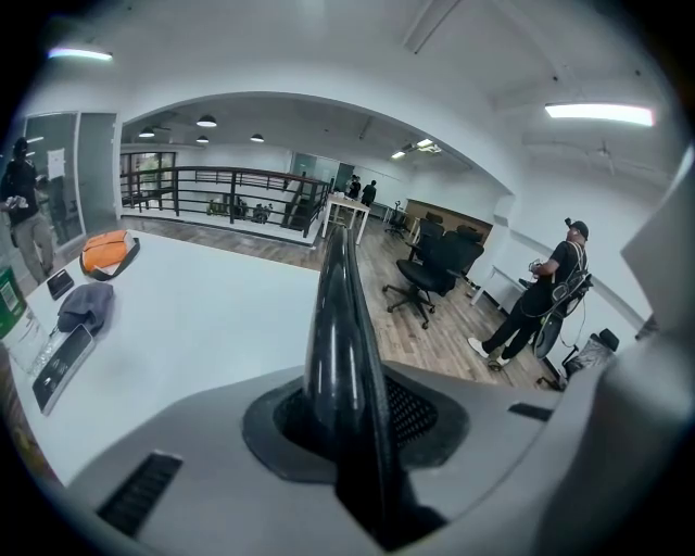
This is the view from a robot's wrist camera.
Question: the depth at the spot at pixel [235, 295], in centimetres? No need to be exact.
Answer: About 32 centimetres

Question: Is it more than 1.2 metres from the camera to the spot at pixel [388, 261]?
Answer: Yes

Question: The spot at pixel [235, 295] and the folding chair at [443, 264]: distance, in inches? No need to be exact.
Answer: About 74 inches

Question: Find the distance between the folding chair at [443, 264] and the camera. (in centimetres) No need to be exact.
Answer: About 167 centimetres

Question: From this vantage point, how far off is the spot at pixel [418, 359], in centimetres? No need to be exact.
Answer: About 121 centimetres

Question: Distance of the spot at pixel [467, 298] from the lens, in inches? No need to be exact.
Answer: About 101 inches

